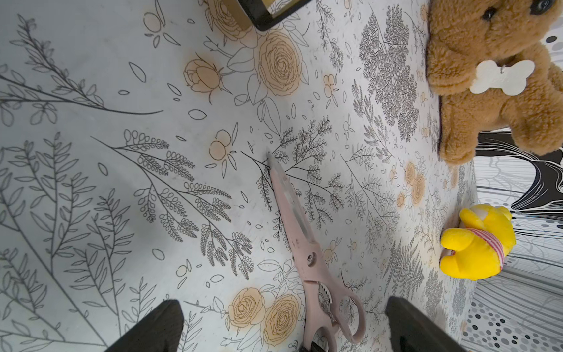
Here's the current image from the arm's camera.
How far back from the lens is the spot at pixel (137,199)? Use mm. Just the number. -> 108
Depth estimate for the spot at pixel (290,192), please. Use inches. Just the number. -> 6.5
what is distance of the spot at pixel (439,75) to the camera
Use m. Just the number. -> 0.286
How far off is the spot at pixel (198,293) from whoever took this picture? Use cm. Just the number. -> 13.2
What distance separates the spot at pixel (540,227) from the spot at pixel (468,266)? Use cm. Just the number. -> 36.0
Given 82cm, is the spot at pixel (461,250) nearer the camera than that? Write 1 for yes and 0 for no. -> 1
